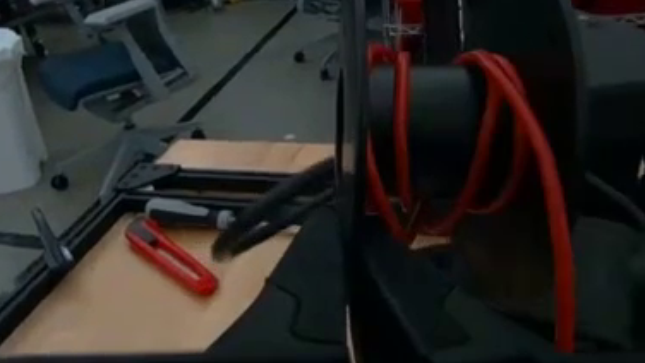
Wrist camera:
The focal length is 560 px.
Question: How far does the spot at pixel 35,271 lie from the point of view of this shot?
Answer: 53.8 centimeters

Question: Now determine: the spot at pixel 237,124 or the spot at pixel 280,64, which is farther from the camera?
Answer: The spot at pixel 280,64

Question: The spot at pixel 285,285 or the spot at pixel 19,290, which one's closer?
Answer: The spot at pixel 285,285

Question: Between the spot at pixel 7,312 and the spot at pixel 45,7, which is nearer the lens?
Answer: The spot at pixel 7,312

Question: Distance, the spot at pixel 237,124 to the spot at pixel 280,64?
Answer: 82.5 centimeters

